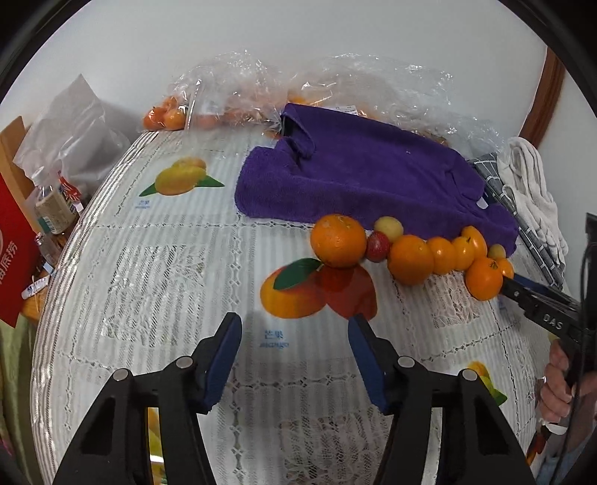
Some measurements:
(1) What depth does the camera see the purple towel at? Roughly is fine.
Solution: 0.25 m
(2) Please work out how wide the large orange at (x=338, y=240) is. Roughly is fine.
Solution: 0.04 m
